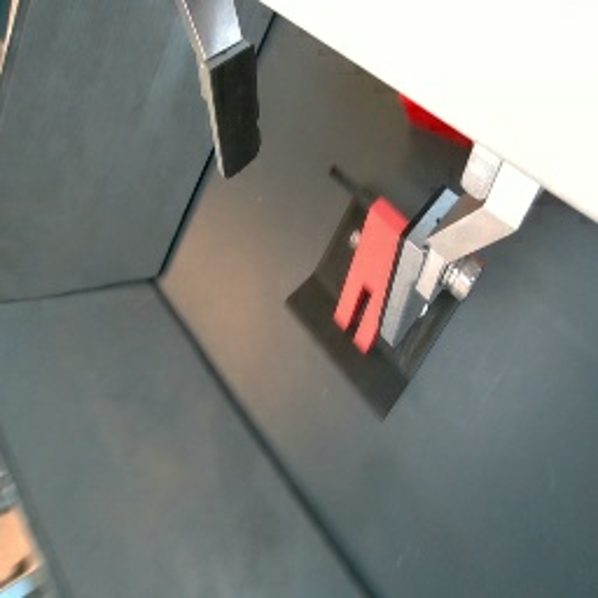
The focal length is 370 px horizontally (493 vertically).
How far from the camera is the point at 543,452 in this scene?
0.284 metres

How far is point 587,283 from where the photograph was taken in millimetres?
270

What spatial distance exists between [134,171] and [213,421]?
23.2 centimetres

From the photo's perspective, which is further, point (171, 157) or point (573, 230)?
point (171, 157)

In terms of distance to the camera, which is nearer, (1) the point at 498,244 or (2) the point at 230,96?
(2) the point at 230,96

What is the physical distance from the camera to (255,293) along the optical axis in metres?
0.404

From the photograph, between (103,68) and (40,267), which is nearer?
(103,68)

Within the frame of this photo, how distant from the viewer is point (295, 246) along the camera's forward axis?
381 mm

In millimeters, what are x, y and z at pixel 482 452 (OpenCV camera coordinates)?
(160, 96, 304)

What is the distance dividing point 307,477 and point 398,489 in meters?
0.093

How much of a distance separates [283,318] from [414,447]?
159mm

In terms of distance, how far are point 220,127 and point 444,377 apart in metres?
0.256

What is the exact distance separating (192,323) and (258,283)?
10.1 centimetres

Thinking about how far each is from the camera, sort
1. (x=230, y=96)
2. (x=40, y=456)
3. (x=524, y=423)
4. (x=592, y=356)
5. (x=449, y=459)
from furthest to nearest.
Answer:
1. (x=40, y=456)
2. (x=449, y=459)
3. (x=524, y=423)
4. (x=592, y=356)
5. (x=230, y=96)

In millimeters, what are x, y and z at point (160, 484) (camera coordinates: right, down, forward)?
(-135, 143, 371)

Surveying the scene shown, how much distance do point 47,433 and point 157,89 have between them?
30.0 centimetres

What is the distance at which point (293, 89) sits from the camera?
0.379 metres

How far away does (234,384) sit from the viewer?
0.419 metres

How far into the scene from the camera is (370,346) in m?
0.326

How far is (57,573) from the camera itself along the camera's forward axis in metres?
0.335

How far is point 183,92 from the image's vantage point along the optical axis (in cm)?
39.5

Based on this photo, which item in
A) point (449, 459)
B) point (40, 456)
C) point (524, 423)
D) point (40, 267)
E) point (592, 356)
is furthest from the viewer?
point (40, 267)

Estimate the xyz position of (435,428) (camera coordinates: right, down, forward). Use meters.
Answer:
(0.127, 0.086, 0.320)
